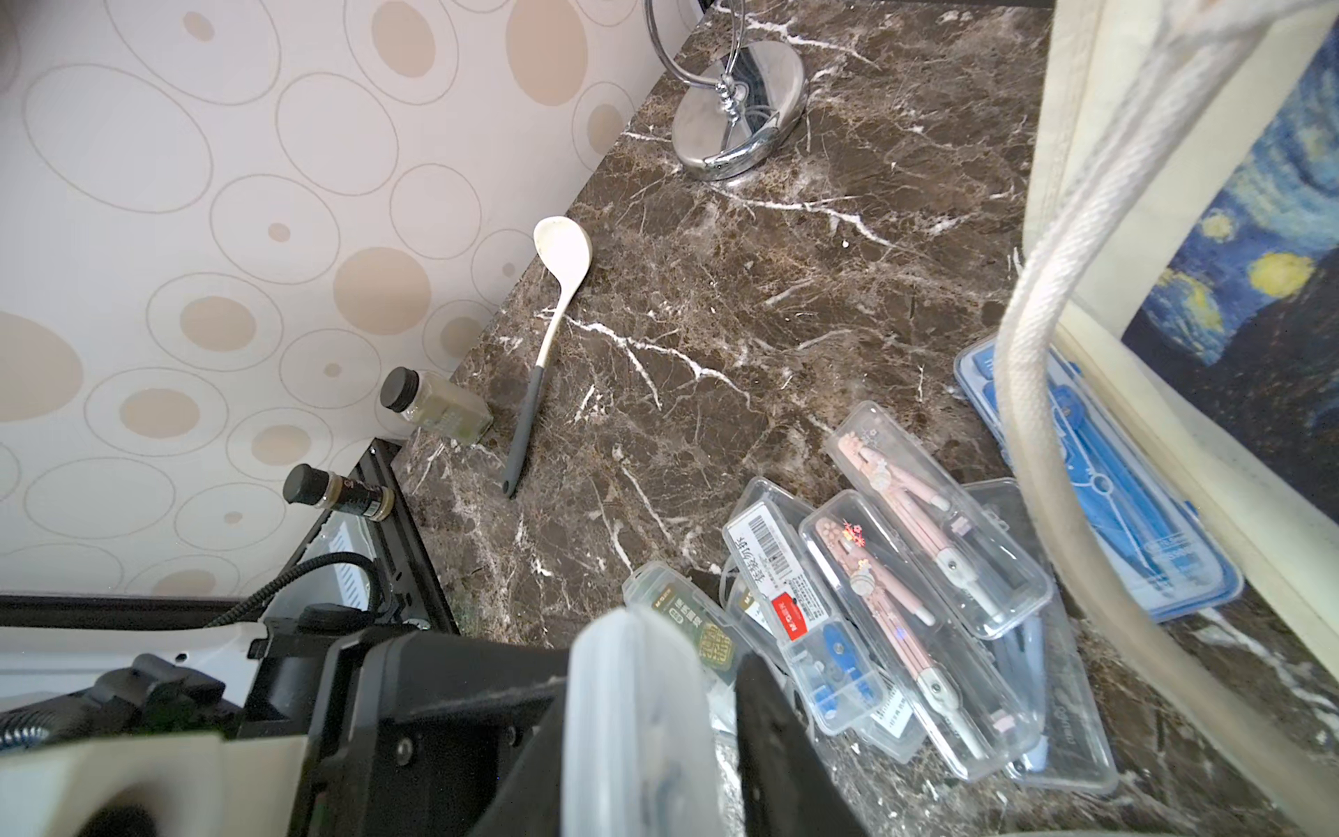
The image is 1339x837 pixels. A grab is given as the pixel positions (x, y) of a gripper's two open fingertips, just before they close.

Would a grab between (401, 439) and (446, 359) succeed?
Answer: Yes

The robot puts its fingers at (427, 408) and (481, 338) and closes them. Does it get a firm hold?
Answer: No

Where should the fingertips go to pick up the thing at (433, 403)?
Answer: [[407, 431], [437, 365]]

